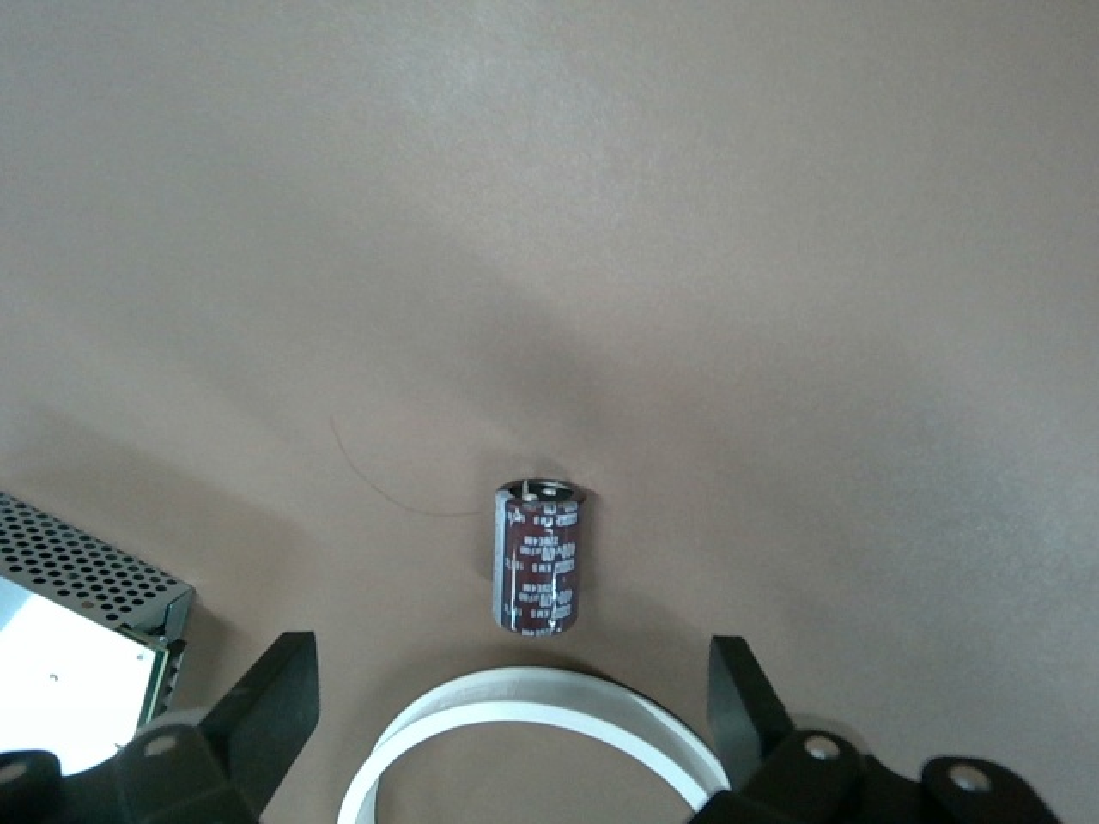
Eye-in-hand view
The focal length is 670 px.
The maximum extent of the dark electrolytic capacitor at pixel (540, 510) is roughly 5.2cm.
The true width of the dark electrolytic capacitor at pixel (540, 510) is 2.7cm.
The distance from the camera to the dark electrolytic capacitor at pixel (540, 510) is 21.0cm.
